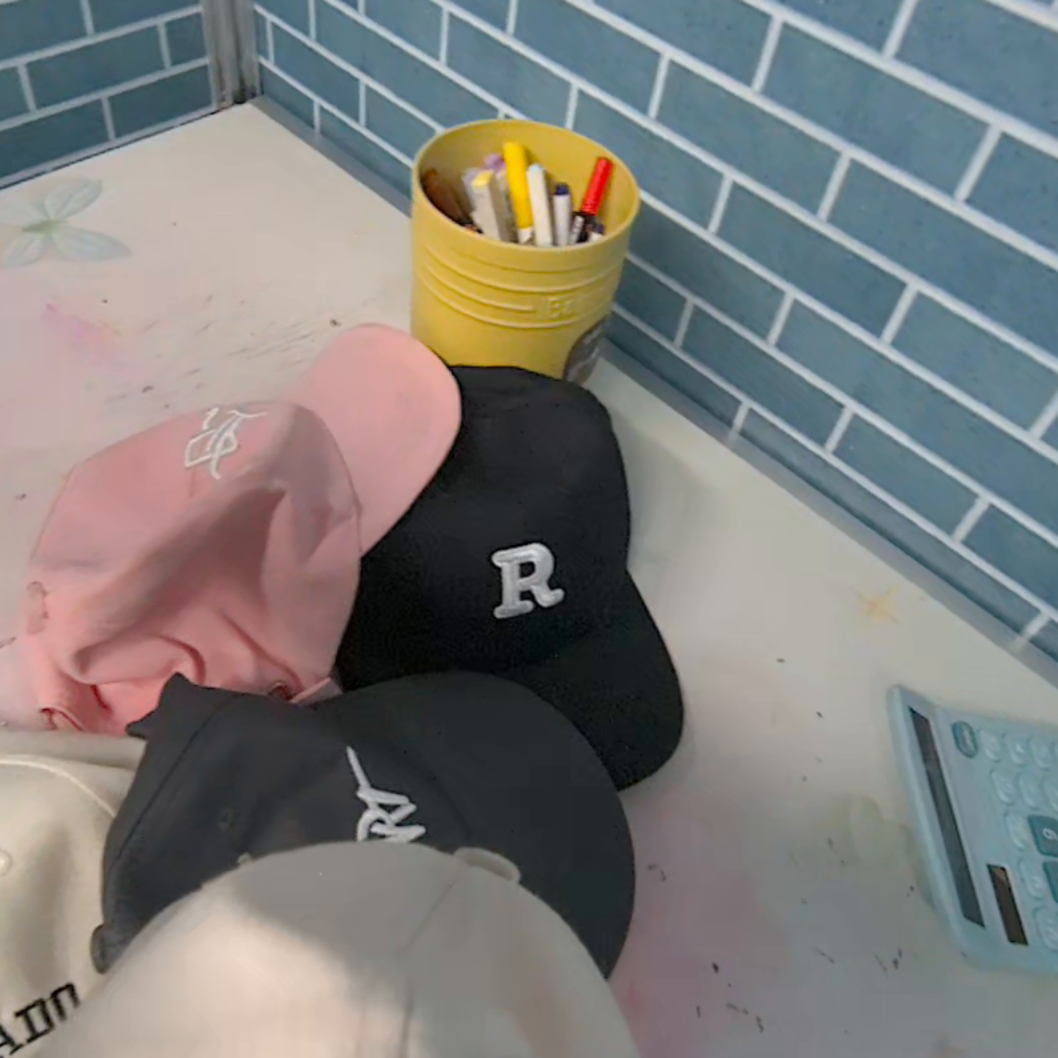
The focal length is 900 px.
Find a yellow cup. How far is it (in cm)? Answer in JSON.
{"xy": [515, 284], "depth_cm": 44.6}
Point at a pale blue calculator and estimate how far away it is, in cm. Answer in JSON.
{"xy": [1048, 844], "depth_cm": 43.1}
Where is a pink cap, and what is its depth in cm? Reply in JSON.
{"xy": [201, 553], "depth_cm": 38.3}
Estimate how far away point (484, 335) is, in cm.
47.0
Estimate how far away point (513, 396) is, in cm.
46.6
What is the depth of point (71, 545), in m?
0.419
